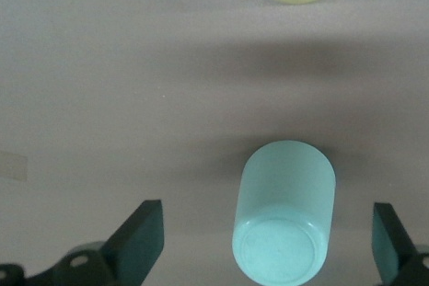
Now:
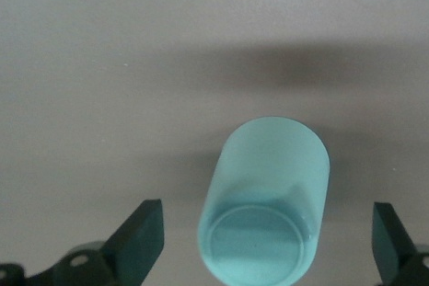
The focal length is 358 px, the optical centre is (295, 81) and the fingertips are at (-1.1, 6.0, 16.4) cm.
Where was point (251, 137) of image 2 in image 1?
[269, 159]
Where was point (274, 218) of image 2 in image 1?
[292, 228]
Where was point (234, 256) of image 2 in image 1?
[261, 258]
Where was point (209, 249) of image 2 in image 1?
[241, 254]
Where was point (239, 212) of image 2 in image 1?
[265, 225]
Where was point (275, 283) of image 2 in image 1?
[294, 280]
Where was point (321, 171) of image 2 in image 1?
[329, 186]
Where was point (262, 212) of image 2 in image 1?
[284, 224]
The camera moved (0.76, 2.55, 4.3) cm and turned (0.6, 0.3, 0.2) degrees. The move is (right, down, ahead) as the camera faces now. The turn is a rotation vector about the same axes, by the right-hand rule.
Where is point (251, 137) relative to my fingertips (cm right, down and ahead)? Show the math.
In image 1: (269, 159)
Lens distortion: small
Corrected for the turn = (269, 159) rotated by (-0.6, -0.3, -0.2) degrees = (267, 163)
Shift in y = 163 − 137 = 26 px
Pixels from centre = 163 − 81 = 82 px
Depth = (focal length × move down − pixels from centre × move ahead) / shift = (358 × 2.55 − 82 × 4.3) / 26 = (912.9 − 352.6) / 26 = 560.3 / 26 = 21.5 cm
Right of the camera = (x − centre x) × depth / focal length = (251 − 295) × 21.5 / 358 = -2.6 cm
Down from the camera = (y − centre y) × depth / focal length = (137 − 81) × 21.5 / 358 = 3.4 cm
From the fingertips = (right, down, depth) − fingertips = (-2.6, 3.4, 21.5) − (-1.1, 6.0, 16.4) = (-1.5, -2.6, 5.1) cm
Between the fingers? no
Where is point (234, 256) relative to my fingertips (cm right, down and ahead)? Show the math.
In image 1: (261, 258)
Lens distortion: small
Corrected for the turn = (261, 258) rotated by (-0.6, -0.3, -0.2) degrees = (260, 263)
Shift in x = 260 − 234 = 26 px
Pixels from centre = 260 − 295 = -35 px
Depth = (focal length × move right − pixels from centre × move ahead) / shift = (358 × 0.76 − (-35) × 4.3) / 26 = (272.08 − (-150.5)) / 26 = 422.58 / 26 = 16.3 cm
Right of the camera = (x − centre x) × depth / focal length = (234 − 295) × 16.3 / 358 = -2.8 cm
Down from the camera = (y − centre y) × depth / focal length = (256 − 81) × 16.3 / 358 = 8.0 cm
From the fingertips = (right, down, depth) − fingertips = (-2.8, 8.0, 16.3) − (-1.1, 6.0, 16.4) = (-1.7, 2.0, -0.1) cm
Between the fingers? no
